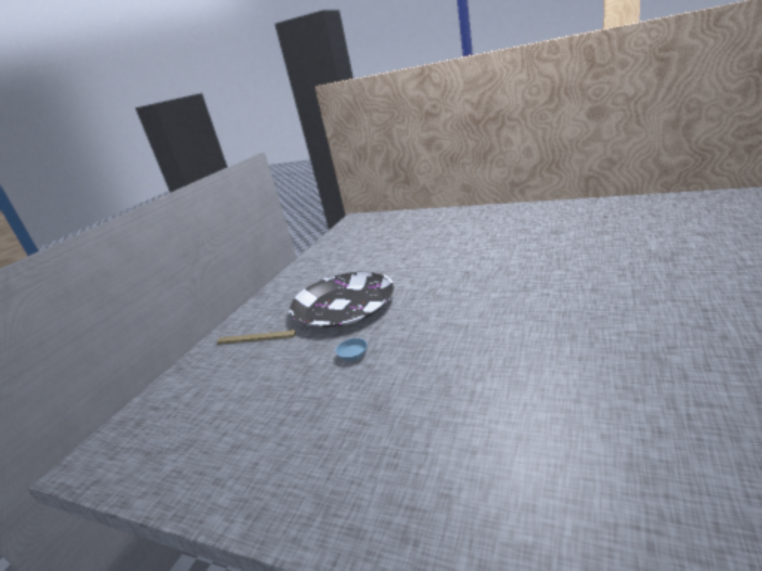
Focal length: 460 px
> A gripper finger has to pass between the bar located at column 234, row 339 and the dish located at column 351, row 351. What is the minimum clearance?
11.6 centimetres
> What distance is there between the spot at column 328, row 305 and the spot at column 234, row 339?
18.9 centimetres
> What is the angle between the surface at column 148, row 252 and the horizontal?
90°
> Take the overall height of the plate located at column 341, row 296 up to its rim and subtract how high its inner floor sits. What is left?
2.0 centimetres
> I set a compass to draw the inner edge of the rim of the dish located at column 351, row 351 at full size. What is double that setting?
5.1 centimetres
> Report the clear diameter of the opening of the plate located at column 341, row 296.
20.3 centimetres
